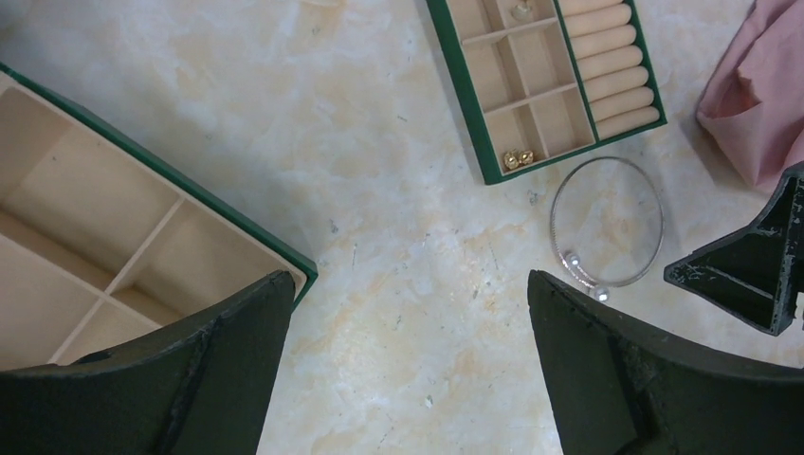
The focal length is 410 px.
If you push the tiny gold-coloured bead seen at [509, 158] sideways from its left side, as seen from the camera, does it move away from the gripper or toward the gripper?
away from the gripper

With pixel x growing to the right, is the gripper's x-coordinate smaller or larger than the tiny gold-coloured bead seen at [509, 158]'s in the camera image?
smaller

If an object at the centre and the small tan wooden compartment tray seen at [107, 298] were listed from right to left, would the small tan wooden compartment tray seen at [107, 298] be listed after or before the centre object?
after

